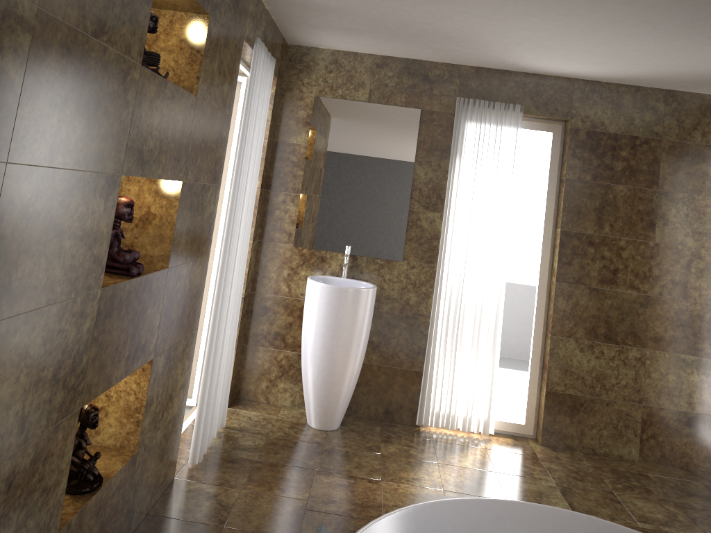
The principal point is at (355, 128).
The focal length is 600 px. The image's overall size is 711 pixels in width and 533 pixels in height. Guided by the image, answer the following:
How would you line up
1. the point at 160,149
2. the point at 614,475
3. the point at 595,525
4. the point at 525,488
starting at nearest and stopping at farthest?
the point at 160,149, the point at 595,525, the point at 525,488, the point at 614,475

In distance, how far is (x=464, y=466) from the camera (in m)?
3.50

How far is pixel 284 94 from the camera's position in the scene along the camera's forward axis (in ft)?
14.2

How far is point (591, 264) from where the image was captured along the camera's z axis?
161 inches

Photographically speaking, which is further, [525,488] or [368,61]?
[368,61]

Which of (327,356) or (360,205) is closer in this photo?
(327,356)

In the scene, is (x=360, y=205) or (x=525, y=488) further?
(x=360, y=205)

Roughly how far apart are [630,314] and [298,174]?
8.06 ft

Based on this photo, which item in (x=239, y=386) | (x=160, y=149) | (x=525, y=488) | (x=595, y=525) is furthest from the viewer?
(x=239, y=386)

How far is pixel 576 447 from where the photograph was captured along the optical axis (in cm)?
396

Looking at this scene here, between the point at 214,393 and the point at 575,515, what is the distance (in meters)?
1.86

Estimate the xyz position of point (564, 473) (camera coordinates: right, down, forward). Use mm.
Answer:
(1248, 2058, 3578)

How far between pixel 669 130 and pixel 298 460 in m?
3.21

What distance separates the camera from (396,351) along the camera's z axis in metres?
4.09

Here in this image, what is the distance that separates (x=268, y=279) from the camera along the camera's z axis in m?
4.18

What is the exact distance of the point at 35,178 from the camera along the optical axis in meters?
1.44

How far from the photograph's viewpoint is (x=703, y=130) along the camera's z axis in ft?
13.7

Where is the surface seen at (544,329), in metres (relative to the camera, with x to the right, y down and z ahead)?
(1.31, 1.40, 4.18)

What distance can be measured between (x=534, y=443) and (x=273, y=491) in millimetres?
1972

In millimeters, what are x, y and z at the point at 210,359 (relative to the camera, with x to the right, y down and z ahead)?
(-746, 1193, 3093)

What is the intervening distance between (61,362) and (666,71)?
11.9 ft

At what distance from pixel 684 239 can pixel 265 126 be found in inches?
115

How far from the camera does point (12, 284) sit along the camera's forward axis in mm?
1396
